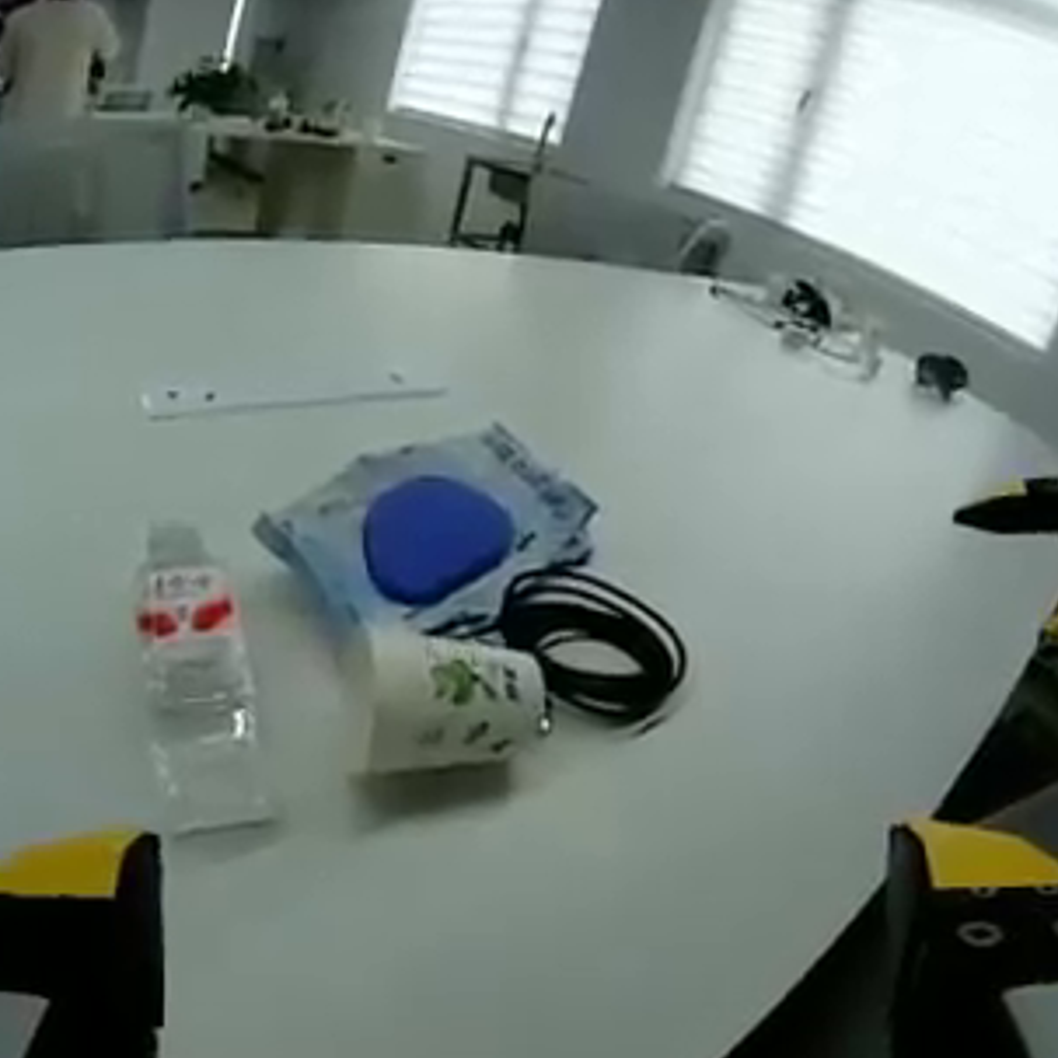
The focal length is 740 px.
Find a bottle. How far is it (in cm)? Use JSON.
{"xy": [183, 595], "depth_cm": 31.1}
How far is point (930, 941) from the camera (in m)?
0.072
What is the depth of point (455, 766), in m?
0.342
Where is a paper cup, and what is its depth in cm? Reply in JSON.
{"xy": [448, 700], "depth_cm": 30.8}
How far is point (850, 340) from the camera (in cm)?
170.3
